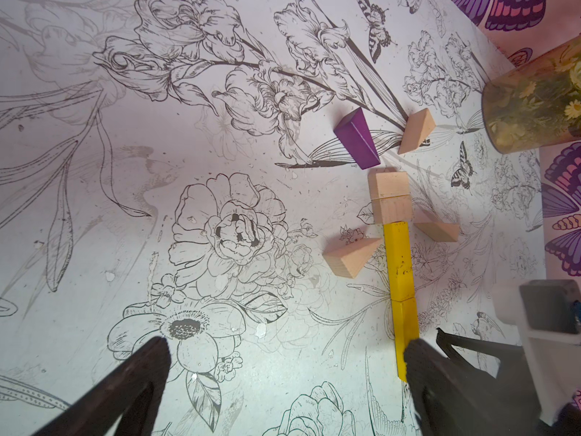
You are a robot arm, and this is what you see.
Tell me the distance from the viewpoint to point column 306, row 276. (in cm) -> 25.3 cm
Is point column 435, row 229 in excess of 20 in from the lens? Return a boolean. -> false
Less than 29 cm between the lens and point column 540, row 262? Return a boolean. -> false
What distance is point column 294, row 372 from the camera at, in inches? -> 9.4 in
